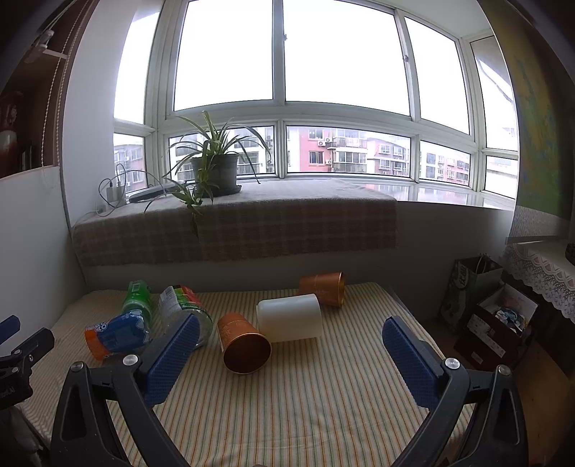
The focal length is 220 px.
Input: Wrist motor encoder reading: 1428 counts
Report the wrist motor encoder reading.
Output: The wrist motor encoder reads 1428 counts.
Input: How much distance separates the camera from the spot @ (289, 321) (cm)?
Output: 32 centimeters.
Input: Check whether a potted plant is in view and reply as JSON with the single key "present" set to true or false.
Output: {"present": true}
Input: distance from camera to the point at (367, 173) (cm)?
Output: 127 centimeters.
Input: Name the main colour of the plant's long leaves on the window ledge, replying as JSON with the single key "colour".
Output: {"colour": "green"}
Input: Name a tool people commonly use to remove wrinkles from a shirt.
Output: A clothes iron
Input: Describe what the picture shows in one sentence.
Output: Several cylindrical and rounded objects lie on a striped surface in front of a large window with a potted plant on its ledge, with black gripper parts at the lower edges.
